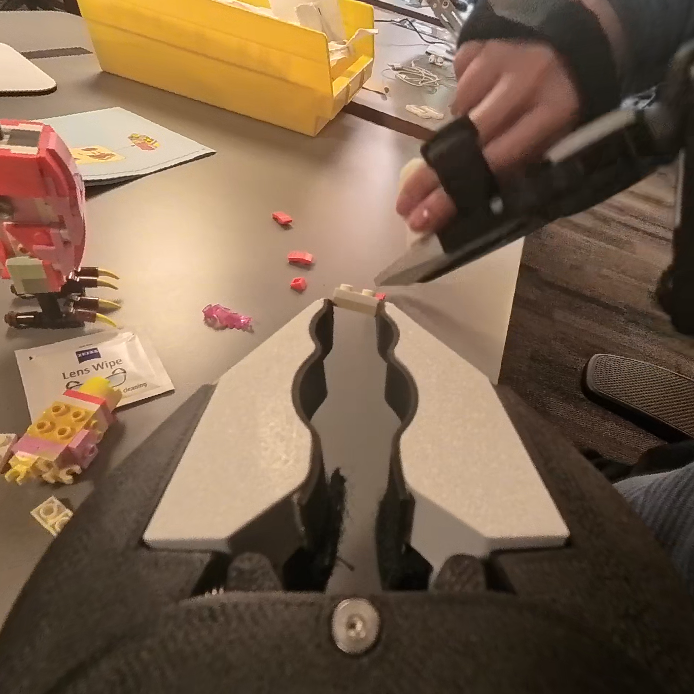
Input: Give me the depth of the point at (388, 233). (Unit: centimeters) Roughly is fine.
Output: 35 centimeters
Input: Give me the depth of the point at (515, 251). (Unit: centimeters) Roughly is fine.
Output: 38 centimeters
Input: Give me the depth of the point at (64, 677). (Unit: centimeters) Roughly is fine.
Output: 5 centimeters
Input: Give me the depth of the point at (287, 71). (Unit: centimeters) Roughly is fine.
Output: 43 centimeters
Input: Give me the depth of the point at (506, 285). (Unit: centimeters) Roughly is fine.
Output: 33 centimeters
